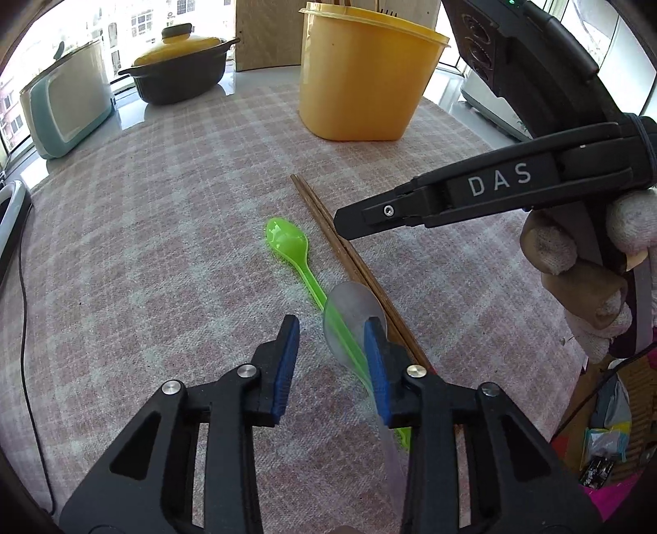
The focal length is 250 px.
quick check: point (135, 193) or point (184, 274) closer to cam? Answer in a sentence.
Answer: Point (184, 274) is nearer.
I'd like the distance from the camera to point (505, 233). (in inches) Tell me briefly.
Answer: Around 8.6 inches.
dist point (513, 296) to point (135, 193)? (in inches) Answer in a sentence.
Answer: I'd say 13.6 inches.
